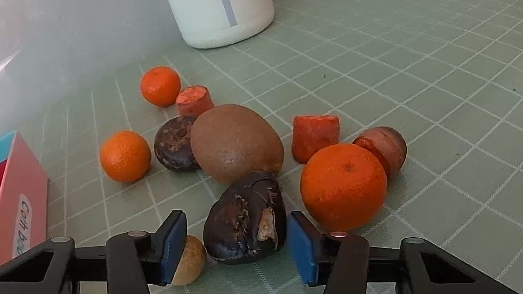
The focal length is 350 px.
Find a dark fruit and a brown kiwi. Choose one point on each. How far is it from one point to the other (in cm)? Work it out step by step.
Dark fruit: pixel (245, 226), depth ≈ 15.4 cm
Brown kiwi: pixel (232, 142), depth ≈ 19.3 cm
Difference in the image plane ≈ 3.8 cm
Depth difference = 19.3 − 15.4 = 3.9 cm
Total distance = √(difference in the image plane² + depth difference²) = √(3.8² + 3.9²) = 5.4 cm
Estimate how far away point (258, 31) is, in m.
0.42
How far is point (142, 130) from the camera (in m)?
0.32
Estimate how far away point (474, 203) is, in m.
0.15
